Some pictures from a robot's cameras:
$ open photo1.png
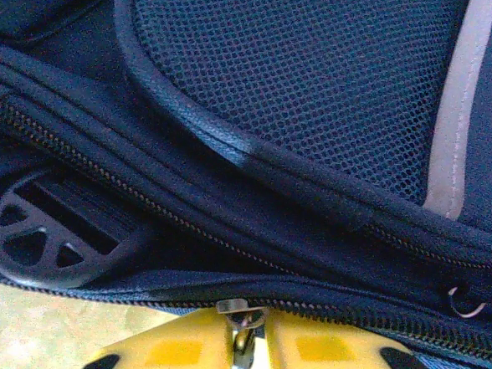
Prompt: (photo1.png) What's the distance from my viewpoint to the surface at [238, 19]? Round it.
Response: 10 cm

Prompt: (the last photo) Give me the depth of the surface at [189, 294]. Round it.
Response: 8 cm

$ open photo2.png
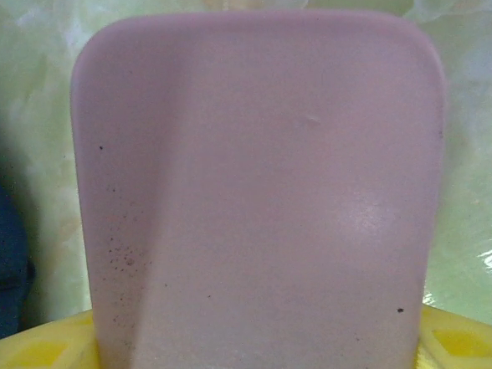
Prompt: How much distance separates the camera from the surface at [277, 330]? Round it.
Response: 6 cm

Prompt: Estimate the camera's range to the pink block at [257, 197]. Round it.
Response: 6 cm

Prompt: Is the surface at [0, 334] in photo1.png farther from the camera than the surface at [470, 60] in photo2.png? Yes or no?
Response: yes

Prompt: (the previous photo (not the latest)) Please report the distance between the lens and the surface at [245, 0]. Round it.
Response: 10 cm

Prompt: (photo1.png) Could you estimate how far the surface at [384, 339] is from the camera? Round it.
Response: 7 cm

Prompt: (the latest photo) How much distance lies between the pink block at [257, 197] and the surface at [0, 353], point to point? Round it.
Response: 6 cm

